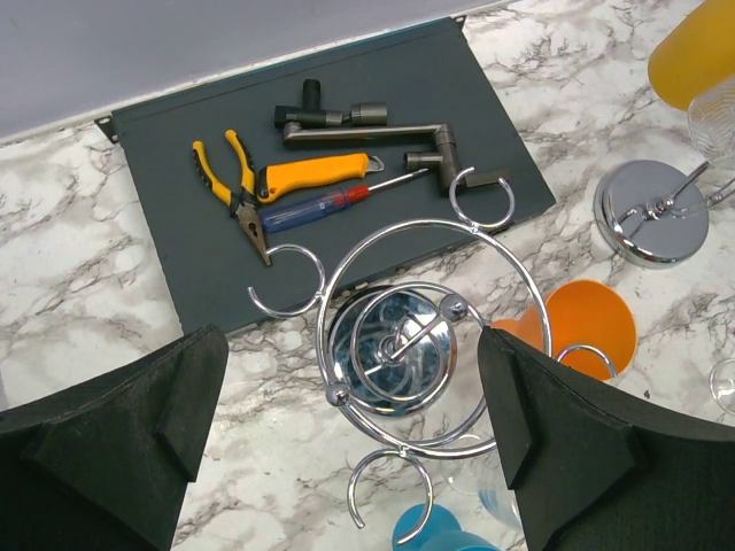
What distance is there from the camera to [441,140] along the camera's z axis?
0.51 metres

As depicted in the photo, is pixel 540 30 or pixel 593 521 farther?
pixel 540 30

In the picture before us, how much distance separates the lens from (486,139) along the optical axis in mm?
544

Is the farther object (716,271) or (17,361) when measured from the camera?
(716,271)

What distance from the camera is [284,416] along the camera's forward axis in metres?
0.48

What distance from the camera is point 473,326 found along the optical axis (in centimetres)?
52.9

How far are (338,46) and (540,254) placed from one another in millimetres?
362

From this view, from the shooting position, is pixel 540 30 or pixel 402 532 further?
pixel 540 30

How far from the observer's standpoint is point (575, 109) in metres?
0.62

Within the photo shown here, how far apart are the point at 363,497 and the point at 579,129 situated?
546 mm

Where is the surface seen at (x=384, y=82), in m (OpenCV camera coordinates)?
(0.016, -0.245, 0.552)

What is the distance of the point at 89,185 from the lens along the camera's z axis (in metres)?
0.53

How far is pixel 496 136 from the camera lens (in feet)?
1.79

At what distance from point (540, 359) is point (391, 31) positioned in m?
0.58

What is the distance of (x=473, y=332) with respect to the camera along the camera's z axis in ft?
1.73

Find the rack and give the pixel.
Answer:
[403,344]

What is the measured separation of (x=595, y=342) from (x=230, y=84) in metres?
0.49

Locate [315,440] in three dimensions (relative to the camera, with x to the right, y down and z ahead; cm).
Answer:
(-6.0, 16.9, 47.9)
